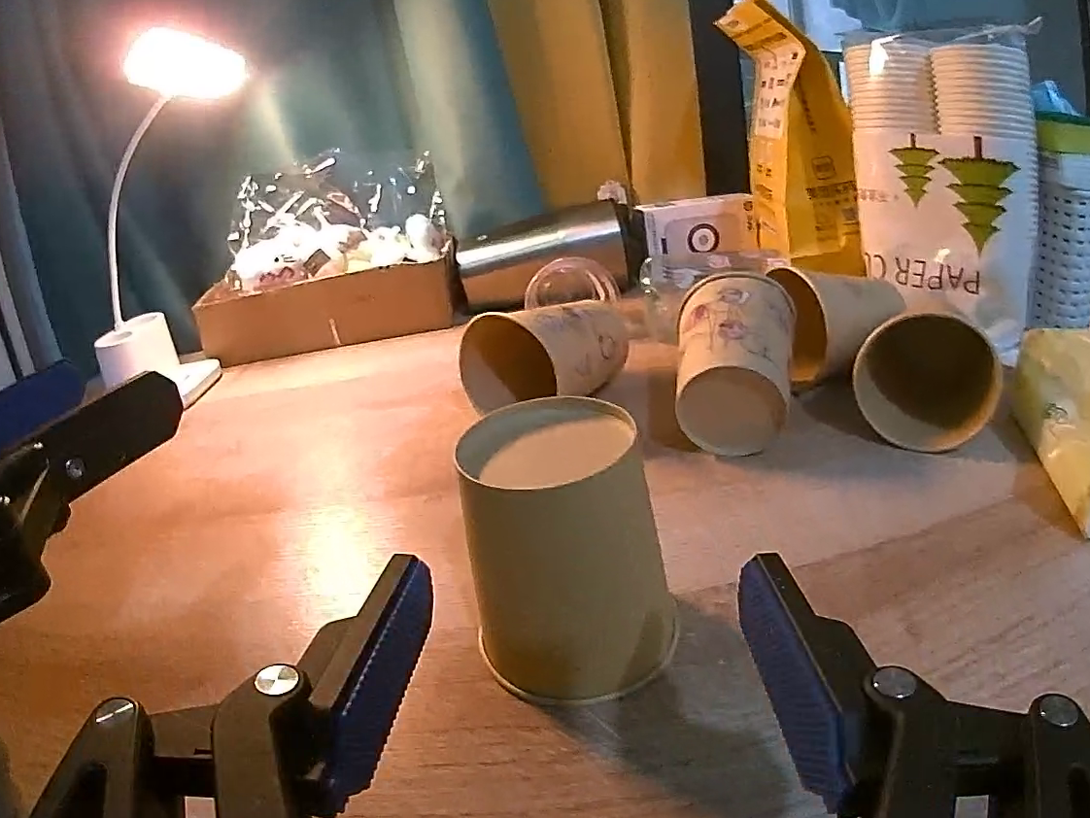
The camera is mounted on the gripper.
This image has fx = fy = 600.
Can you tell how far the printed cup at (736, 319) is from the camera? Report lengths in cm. 29.1
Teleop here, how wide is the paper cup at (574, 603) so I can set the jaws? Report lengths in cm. 5.4
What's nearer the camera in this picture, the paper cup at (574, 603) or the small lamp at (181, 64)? paper cup
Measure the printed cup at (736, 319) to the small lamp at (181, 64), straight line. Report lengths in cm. 46.7
